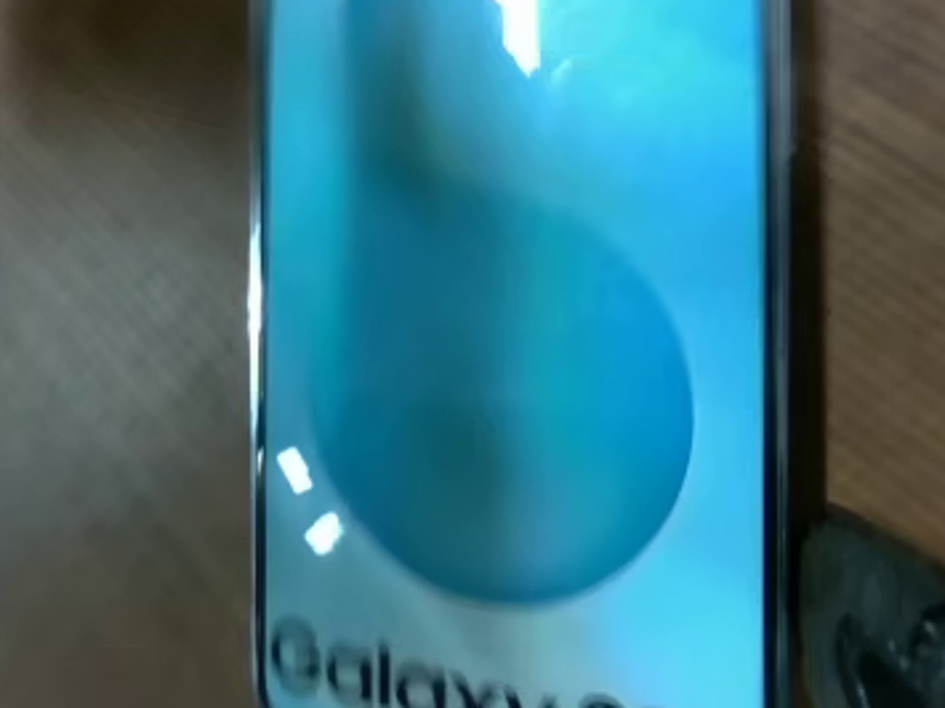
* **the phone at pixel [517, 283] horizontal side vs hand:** Right.
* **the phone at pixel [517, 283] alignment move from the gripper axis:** Right by 1.5 centimetres, then up by 2.2 centimetres.
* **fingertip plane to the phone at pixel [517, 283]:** 2.0 centimetres.
